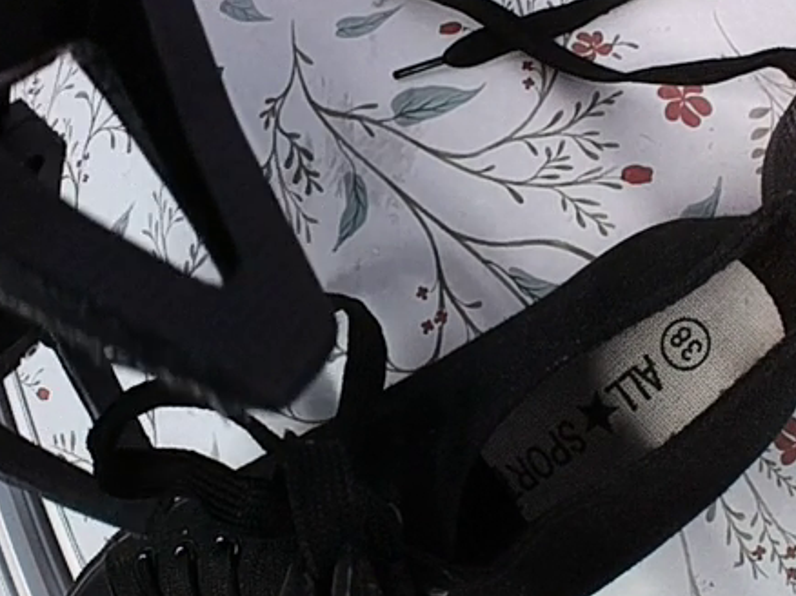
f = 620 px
Suppose a check flags an error unless the printed insole located at x=626, y=397 sits right of the gripper from the camera's view. Would the check pass? -> Yes
From the wrist camera's view, on which side of the gripper, left or right, could another object sit while sharing the printed insole located at x=626, y=397's side? -> Right
